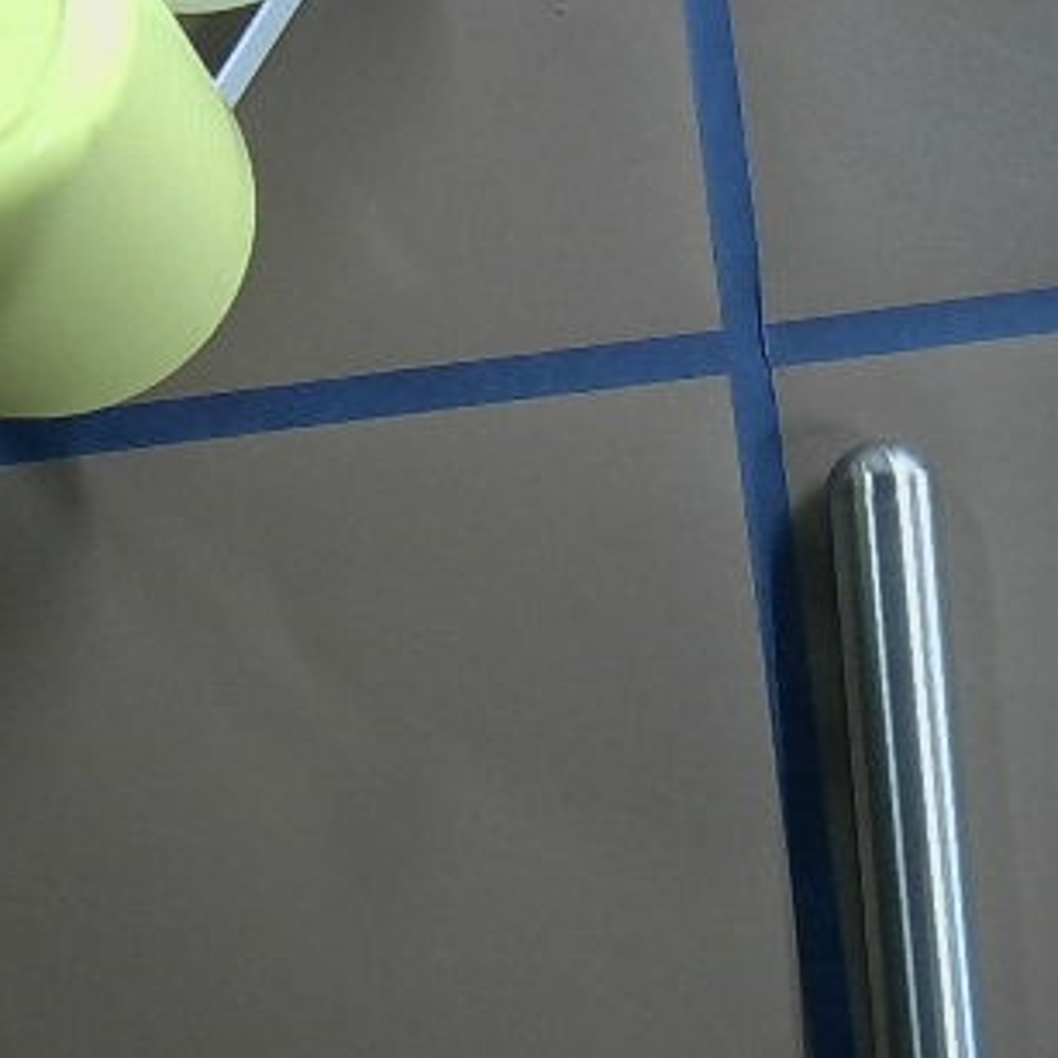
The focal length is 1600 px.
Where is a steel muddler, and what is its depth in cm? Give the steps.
Pixel: (908, 914)
Edges: (852, 942), (969, 933)
Span in the image = √((969 - 852)² + (942 - 933)²) = 117 px
True span ≈ 2.6 cm
Distance from the camera = focal length · true span / span in the image = 1600 · 2.6 / 117 = 35.6 cm
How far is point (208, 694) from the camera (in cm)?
35.5
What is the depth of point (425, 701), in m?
0.355
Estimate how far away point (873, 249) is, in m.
0.352
